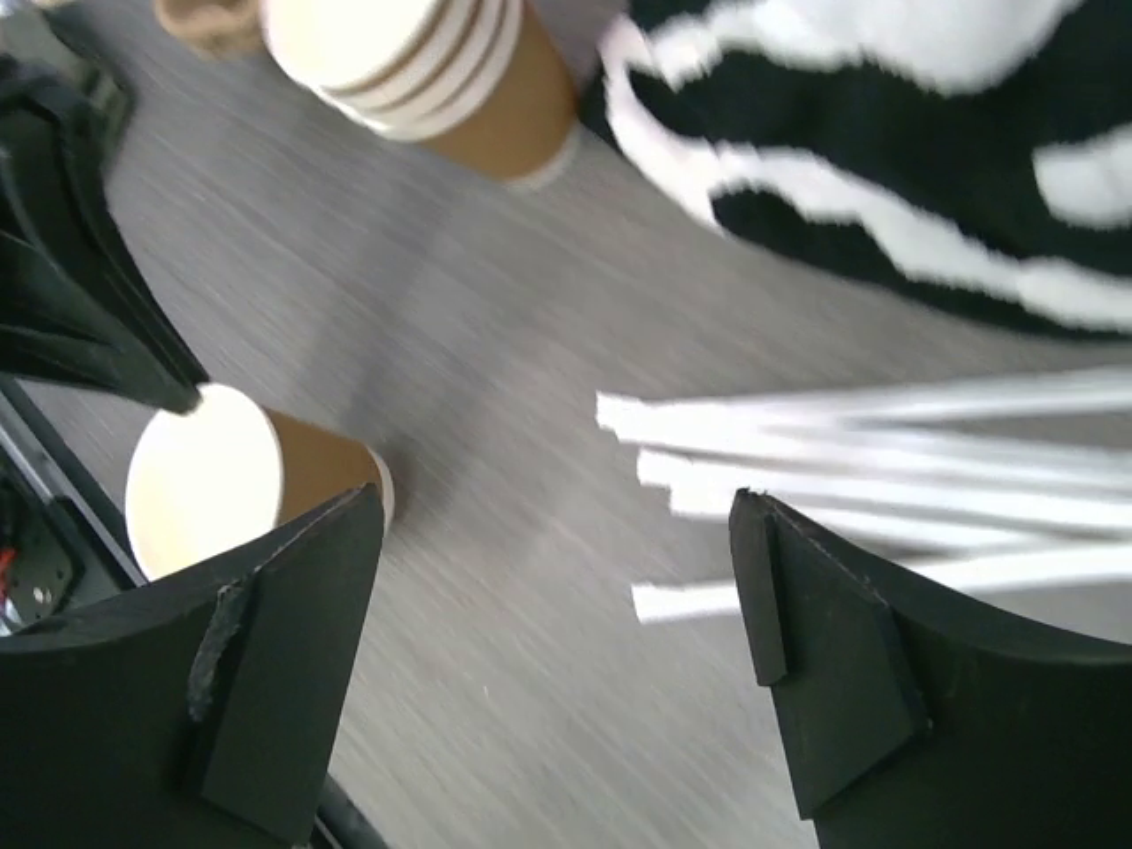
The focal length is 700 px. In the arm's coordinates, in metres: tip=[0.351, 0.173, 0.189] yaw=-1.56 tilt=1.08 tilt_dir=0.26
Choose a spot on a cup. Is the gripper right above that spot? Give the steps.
Cup: at (230, 469)
Going straight down, the gripper lands at: (724, 518)
Offset right in the image ≈ -0.185 m
Offset up in the image ≈ 0.019 m
Image right, in the arm's axes = (cos(yaw), sin(yaw)) = (cos(-1.56), sin(-1.56)) = (0.011, -1.000)
Image up, in the arm's axes = (-sin(yaw), cos(yaw)) = (1.000, 0.011)
Move = offset right × image right + offset up × image up = -0.185 × (0.011, -1.000) + 0.019 × (1.000, 0.011) = (0.017, 0.185) m
Target = tip + move = (0.351, 0.173) + (0.017, 0.185) = (0.368, 0.358) m
Length of the move = √(0.017² + 0.185²) = 0.186 m
Lined up (within 0.02 m)? 0.186 ≥ 0.02, so no
